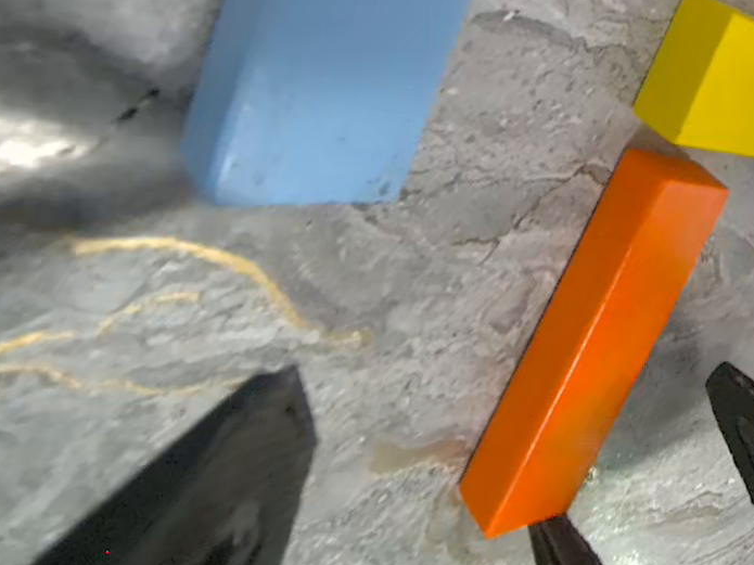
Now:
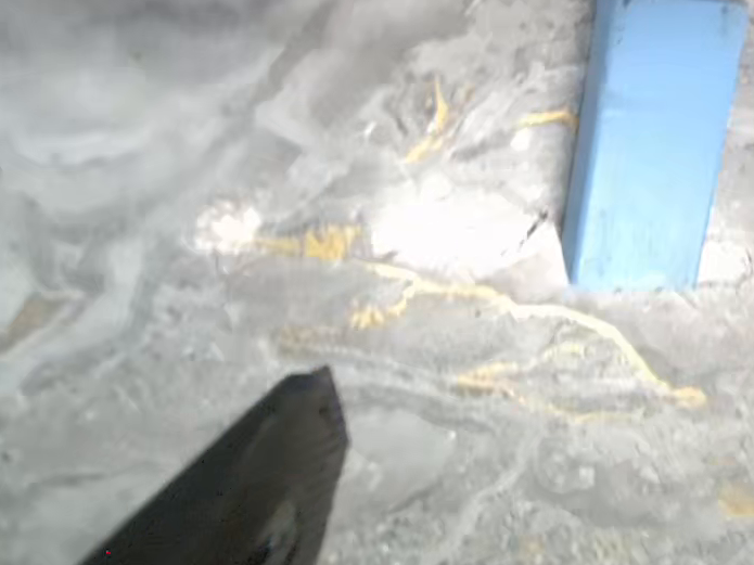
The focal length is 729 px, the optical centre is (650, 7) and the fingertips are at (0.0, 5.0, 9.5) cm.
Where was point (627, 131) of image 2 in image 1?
out of view
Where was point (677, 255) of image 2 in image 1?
[384, 154]
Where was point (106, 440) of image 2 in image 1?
out of view
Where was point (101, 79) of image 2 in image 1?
out of view
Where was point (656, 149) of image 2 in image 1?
out of view
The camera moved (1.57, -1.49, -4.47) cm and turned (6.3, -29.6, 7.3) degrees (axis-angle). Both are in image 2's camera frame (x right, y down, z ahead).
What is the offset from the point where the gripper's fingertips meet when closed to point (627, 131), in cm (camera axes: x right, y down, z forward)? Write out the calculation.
In image 1: out of view, so can't triangulate
Depth by eye ≈ 14.6 cm
Right of the camera ≈ -0.4 cm
Down from the camera ≈ 2.3 cm
Offset = (right, down, depth) - fingertips = (-0.4, 2.3, 14.6) - (0.0, 5.0, 9.5) = (-0.4, -2.7, 5.1) cm
Between the fingers? no
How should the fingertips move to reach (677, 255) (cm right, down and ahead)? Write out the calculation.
In image 1: (384, 154)
Lens distortion: small
With the camera's turn undone = (384, 154) rotated by (-6.3, 29.6, -7.3) degrees = (796, 241)
Shift in x = 796 - 677 = 119 px
Pixels from centre = 796 - 650 = 146 px
Depth = (focal length × move right - pixels from centre × move ahead) / shift = (729 × 1.57 - 146 × (-4.47)) / 119 = (1144.53 - (-652.62)) / 119 = 1797.15 / 119 = 15.1 cm
Right of the camera ≈ 0.6 cm
Down from the camera ≈ 4.8 cm
Offset = (right, down, depth) - fingertips = (0.6, 4.8, 15.1) - (0.0, 5.0, 9.5) = (0.6, -0.2, 5.6) cm
Between the fingers? no
